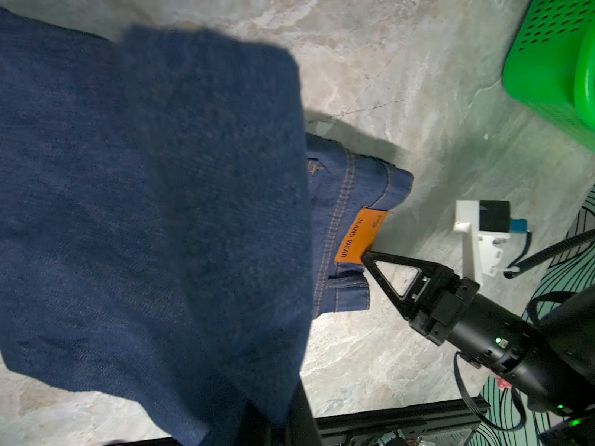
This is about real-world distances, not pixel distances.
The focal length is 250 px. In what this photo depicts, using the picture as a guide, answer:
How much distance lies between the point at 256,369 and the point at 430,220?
360mm

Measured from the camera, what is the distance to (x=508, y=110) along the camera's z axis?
0.370 meters

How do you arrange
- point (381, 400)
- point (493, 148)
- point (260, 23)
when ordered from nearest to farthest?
point (260, 23)
point (493, 148)
point (381, 400)

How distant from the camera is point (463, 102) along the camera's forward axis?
0.335 metres

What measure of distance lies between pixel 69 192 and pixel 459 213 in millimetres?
346

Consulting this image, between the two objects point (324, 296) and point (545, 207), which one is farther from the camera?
point (545, 207)

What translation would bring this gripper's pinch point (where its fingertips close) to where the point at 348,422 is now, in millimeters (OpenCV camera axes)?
(98, 276, 352)

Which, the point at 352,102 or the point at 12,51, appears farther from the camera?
the point at 352,102

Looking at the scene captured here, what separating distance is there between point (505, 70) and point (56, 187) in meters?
0.481

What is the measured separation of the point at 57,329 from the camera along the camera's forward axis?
0.560 feet

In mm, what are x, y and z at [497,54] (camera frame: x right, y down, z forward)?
(238, -190, 334)

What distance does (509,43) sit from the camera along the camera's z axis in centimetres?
33.7

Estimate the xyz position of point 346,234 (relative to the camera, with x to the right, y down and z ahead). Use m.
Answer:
(0.052, 0.013, 0.283)

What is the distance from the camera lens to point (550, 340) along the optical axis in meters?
0.226

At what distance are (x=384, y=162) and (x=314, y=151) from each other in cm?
9.1

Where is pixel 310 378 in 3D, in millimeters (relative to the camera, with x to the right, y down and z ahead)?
(17, 219, 375)

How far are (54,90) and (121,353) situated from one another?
0.177 m

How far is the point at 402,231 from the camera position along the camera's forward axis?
35.9cm

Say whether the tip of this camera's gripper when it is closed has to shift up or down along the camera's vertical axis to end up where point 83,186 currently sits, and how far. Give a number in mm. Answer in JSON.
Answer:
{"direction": "up", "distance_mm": 77}

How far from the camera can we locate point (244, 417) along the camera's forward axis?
0.209 feet

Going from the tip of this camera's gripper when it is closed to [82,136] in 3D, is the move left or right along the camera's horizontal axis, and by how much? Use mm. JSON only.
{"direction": "left", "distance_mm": 134}

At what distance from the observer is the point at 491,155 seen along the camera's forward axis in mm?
384

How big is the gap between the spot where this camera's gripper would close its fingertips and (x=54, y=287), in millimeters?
179

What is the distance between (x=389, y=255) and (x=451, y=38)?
9.32 inches

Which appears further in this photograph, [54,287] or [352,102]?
[352,102]

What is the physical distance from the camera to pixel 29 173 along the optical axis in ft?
0.493

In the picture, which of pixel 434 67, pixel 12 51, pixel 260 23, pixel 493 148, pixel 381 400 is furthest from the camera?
pixel 381 400
